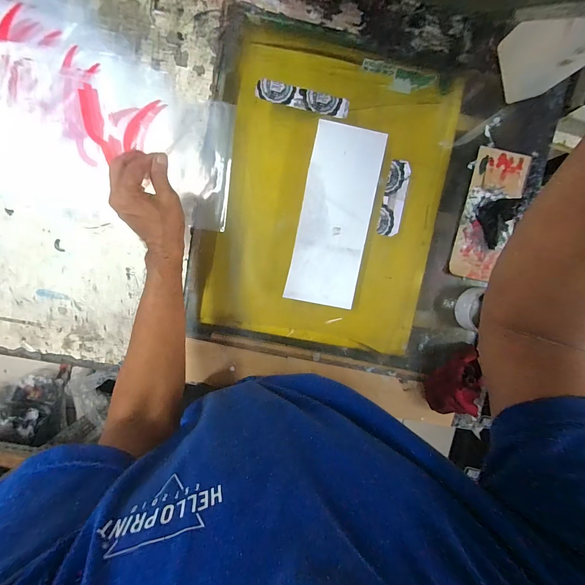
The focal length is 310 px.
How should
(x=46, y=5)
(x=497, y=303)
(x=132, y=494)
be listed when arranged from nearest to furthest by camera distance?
1. (x=132, y=494)
2. (x=497, y=303)
3. (x=46, y=5)

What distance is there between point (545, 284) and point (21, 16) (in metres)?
0.74

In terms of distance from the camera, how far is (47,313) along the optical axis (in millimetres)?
514

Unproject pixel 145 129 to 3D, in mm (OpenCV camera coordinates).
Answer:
(-233, -255, 496)

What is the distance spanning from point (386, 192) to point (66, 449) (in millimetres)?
545

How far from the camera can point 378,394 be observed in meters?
0.55

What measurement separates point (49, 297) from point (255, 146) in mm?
435

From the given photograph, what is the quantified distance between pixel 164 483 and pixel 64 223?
1.557 ft

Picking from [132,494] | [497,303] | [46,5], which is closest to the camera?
[132,494]

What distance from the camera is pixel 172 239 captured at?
40.0cm

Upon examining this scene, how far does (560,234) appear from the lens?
212 mm

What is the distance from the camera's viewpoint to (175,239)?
0.40 m

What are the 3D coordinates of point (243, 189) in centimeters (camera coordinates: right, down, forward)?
(-9.0, -18.5, 56.4)

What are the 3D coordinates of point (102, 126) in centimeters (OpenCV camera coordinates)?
(-29.4, -25.4, 48.5)

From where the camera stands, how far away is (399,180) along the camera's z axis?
523 mm

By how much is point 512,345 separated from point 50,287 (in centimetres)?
64.1

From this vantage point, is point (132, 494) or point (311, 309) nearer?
point (132, 494)

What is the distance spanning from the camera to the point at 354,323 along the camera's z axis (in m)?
0.59

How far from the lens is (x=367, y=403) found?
352 mm

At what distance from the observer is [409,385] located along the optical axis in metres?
0.55

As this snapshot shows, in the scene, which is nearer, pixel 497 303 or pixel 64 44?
pixel 497 303

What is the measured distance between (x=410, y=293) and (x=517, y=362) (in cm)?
33.7

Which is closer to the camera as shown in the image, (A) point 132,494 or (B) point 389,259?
(A) point 132,494
